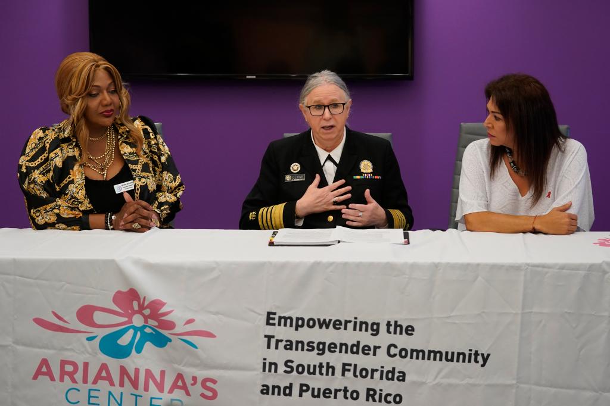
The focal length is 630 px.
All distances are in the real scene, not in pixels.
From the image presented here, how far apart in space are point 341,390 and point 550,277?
26.3 inches

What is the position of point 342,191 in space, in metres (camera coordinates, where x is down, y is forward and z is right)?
(-0.05, 2.51, 0.15)

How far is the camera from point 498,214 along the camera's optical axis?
227 cm

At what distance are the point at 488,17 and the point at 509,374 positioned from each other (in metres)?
2.91

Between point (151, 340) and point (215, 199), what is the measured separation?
2577mm

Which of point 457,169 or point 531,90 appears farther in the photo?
point 457,169

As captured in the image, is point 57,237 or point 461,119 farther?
point 461,119

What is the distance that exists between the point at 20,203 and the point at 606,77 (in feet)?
13.1

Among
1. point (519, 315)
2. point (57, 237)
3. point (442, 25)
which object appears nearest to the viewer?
point (519, 315)

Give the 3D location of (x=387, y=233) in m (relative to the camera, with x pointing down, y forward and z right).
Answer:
(0.10, 2.11, 0.27)

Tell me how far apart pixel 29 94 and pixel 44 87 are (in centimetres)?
12

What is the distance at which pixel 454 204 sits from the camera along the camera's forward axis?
346cm

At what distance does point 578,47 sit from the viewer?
404 centimetres

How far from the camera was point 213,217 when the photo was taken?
4391 mm

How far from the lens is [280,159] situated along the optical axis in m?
2.70

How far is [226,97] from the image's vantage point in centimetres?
428

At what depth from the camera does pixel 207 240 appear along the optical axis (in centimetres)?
208

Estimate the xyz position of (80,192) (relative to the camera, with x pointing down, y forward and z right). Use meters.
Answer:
(-0.04, 2.47, -0.87)

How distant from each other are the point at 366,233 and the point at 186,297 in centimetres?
64

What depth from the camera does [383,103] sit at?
4.20 m

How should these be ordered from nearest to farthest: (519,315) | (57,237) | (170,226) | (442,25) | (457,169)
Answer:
(519,315) → (57,237) → (170,226) → (457,169) → (442,25)

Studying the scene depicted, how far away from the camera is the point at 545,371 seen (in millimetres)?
1762
